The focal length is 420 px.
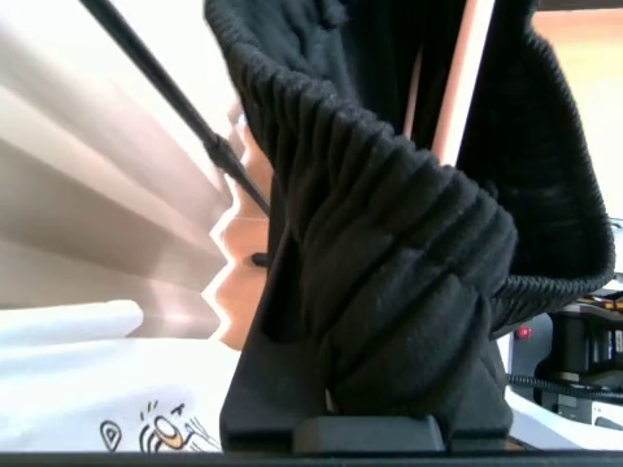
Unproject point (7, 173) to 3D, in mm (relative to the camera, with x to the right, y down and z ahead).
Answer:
(-397, -79, 544)

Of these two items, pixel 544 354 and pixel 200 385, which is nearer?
pixel 200 385

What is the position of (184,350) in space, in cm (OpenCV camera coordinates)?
(-22.1, 20.5, 73.3)

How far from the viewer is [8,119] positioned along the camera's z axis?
537 millimetres

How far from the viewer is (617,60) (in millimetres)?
1369

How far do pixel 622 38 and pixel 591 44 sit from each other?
0.296ft

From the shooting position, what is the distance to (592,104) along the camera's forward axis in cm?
135.3

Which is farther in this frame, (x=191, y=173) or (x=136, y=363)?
(x=191, y=173)

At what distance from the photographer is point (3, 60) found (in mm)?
518

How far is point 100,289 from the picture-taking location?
0.749 m

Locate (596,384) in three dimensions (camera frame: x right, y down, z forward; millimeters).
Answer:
(602, 320, 889)

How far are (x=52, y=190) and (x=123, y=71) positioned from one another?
26.6 cm

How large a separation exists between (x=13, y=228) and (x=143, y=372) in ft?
0.869

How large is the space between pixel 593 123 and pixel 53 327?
5.020 ft

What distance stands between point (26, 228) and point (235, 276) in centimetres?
72.1

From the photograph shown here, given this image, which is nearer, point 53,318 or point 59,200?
point 53,318

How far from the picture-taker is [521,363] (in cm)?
93.7

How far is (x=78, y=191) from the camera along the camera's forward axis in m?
0.676

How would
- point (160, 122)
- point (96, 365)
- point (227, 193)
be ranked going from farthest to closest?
point (227, 193)
point (160, 122)
point (96, 365)

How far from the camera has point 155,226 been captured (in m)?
0.911

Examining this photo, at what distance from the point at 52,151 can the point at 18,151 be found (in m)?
0.059

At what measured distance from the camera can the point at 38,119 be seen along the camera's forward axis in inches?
22.98

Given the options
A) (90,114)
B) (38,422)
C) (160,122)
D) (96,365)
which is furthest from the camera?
(160,122)
